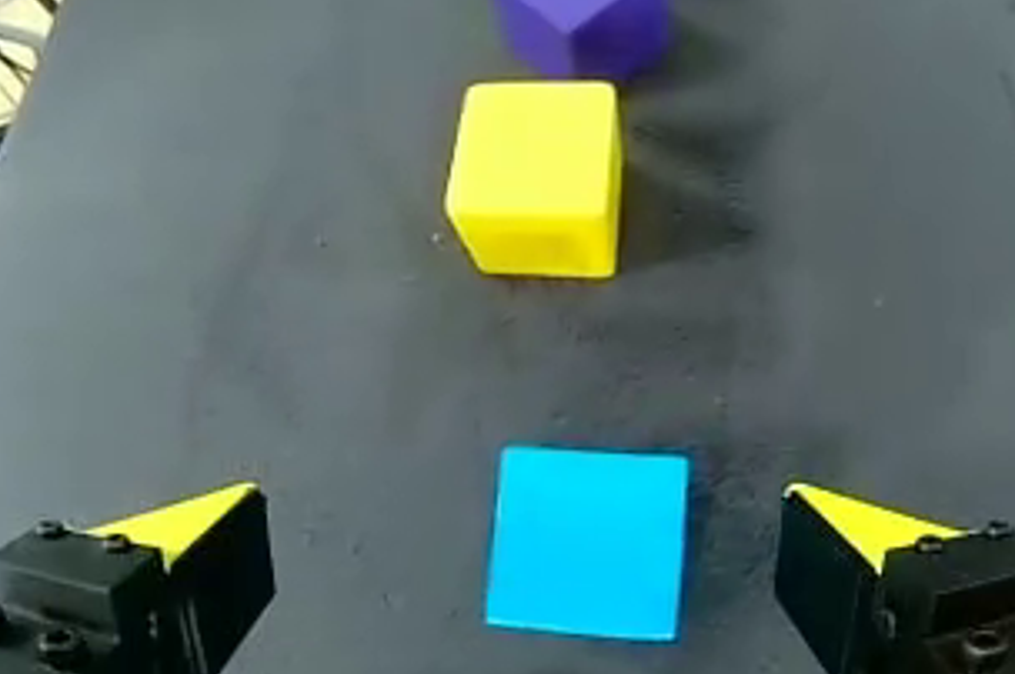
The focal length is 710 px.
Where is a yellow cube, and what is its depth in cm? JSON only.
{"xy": [539, 148], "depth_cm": 13.1}
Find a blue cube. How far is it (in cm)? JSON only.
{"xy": [589, 522], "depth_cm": 10.3}
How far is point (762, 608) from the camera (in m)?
0.119
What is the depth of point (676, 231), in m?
0.153
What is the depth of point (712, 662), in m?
0.117
